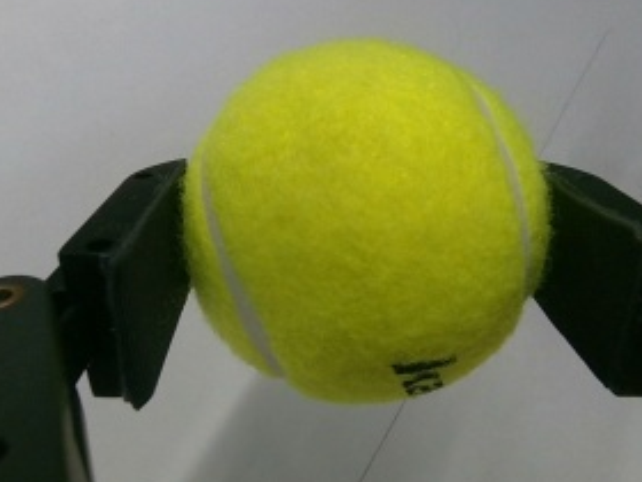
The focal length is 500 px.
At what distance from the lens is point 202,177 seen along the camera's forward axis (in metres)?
0.088

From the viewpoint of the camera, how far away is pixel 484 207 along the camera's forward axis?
0.260 ft

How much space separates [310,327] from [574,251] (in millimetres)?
52

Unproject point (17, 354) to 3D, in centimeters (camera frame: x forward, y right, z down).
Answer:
(6.2, -3.8, 1.4)

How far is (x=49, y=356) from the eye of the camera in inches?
2.44

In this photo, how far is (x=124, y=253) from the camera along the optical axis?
0.076m

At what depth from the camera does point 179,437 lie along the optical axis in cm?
15.8

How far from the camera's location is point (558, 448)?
0.575 ft

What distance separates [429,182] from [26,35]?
0.814ft

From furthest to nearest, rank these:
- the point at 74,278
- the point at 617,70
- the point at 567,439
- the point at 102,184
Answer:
the point at 617,70, the point at 102,184, the point at 567,439, the point at 74,278

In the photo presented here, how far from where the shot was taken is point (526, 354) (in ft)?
0.632

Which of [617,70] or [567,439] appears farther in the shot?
[617,70]

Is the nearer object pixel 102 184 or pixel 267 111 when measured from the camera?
pixel 267 111

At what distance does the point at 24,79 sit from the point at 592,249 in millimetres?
243

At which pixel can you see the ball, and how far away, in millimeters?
(365, 216), 76 millimeters

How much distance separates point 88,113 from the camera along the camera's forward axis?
22.2 cm

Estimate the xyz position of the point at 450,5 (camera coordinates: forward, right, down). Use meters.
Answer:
(0.309, 0.081, -0.148)

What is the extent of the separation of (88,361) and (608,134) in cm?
28.2
